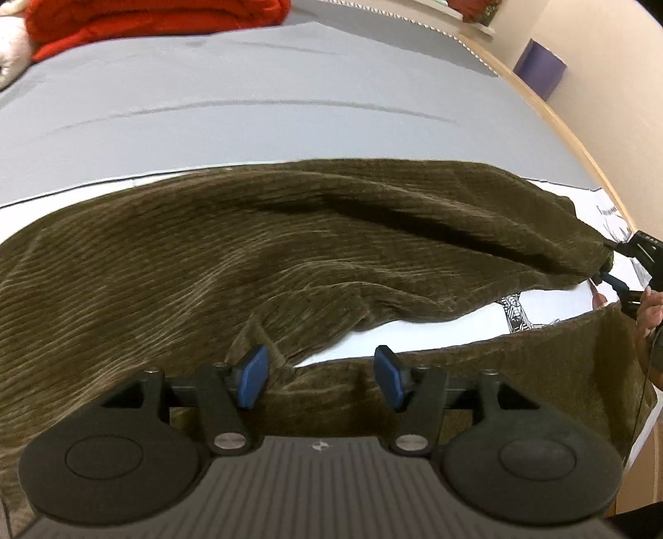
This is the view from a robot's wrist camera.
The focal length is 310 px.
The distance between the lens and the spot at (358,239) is 248 mm.
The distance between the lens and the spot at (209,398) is 80 mm.
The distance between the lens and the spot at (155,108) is 309 mm.
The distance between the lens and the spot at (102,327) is 173 mm.
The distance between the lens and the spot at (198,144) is 296 mm.
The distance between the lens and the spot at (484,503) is 38 mm.
